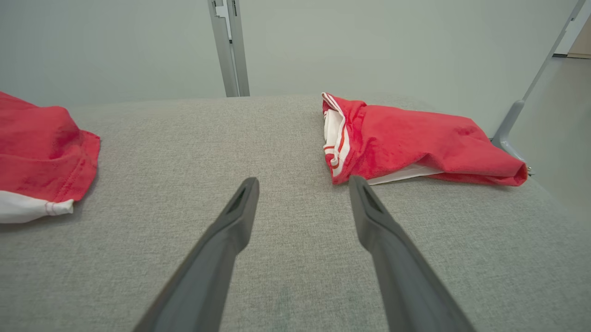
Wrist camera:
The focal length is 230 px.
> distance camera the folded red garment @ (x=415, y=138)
24.6 centimeters.
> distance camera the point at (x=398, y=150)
23.2 centimeters.
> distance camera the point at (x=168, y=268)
16.8 centimeters.
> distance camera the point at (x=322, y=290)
16.1 centimeters.
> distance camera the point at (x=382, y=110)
29.9 centimeters.
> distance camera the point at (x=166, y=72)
66.3 centimeters.
